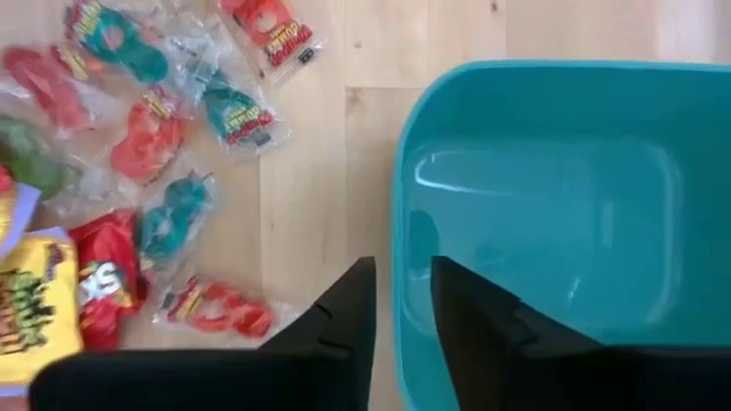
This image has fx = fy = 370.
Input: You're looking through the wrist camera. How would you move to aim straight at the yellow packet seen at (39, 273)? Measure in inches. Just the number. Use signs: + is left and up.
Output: (+6.6, -1.4)
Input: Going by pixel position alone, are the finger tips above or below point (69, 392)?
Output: above
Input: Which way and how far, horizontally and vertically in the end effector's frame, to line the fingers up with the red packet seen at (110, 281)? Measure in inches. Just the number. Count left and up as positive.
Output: (+5.3, -1.6)
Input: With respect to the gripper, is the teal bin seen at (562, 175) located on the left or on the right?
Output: right
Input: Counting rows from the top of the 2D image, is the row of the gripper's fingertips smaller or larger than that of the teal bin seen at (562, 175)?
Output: larger
